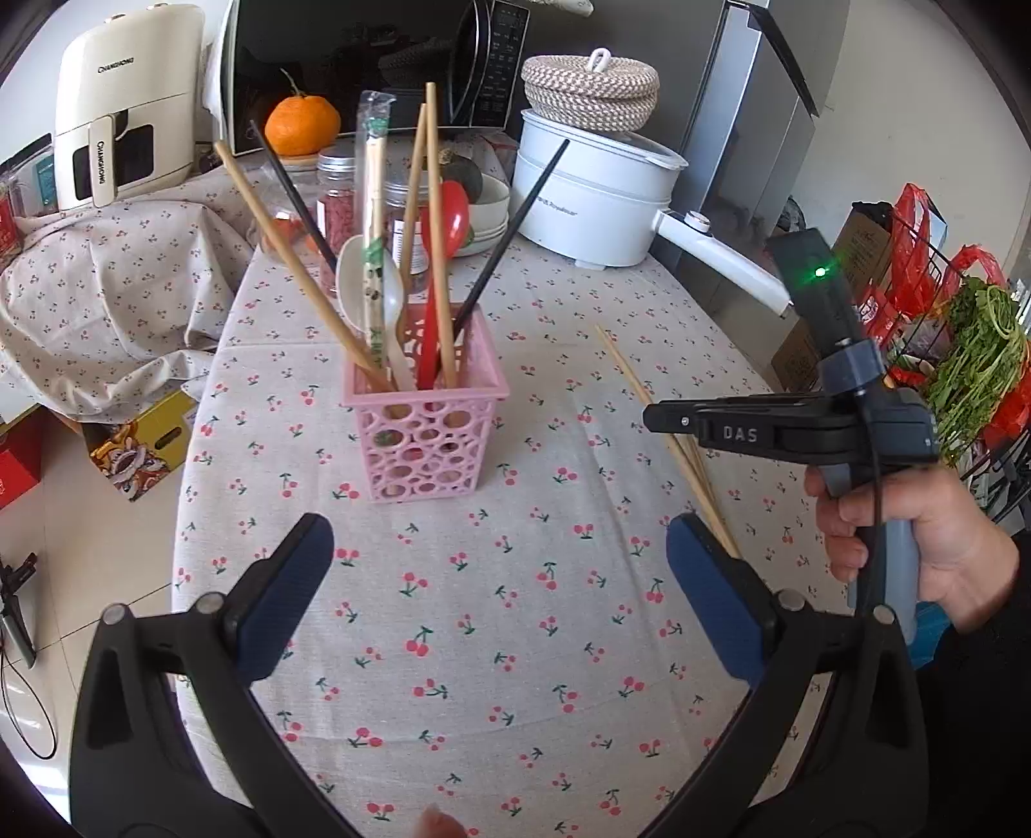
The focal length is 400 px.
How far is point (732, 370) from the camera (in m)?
0.414
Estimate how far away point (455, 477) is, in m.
0.239
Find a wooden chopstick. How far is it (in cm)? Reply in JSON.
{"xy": [356, 347], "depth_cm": 17.7}
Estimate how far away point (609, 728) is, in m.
0.161
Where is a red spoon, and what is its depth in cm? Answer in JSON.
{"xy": [452, 196], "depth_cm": 19.7}
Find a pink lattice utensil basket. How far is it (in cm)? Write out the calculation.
Location: (424, 440)
Endpoints: (359, 433), (509, 389)
Apparent span = √((509 − 359)² + (433 − 389)²) = 156 px
Real span ≈ 7.6 cm
Distance = focal length × real span / apparent span = 400 × 7.6 / 156 = 19.5 cm
